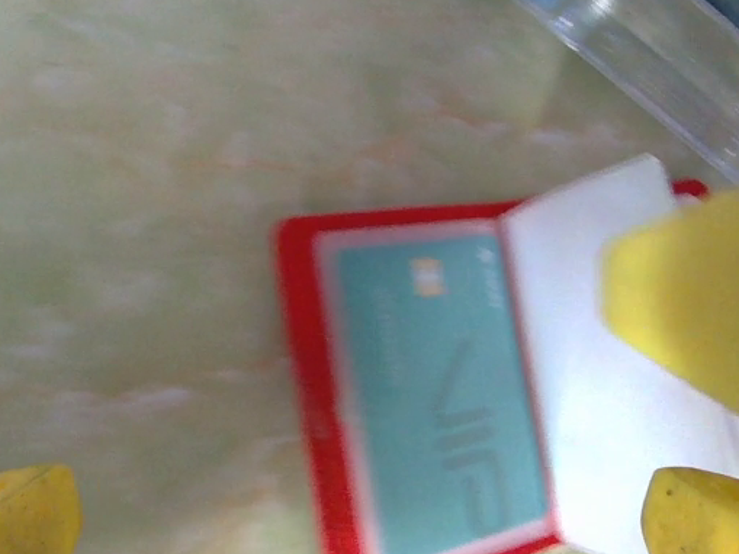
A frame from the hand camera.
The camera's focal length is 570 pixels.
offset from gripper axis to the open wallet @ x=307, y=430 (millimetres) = left: 14, then down: 36
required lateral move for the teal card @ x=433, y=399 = right
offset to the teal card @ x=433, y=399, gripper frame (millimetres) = right: 21, then down: 35, then forward: 57
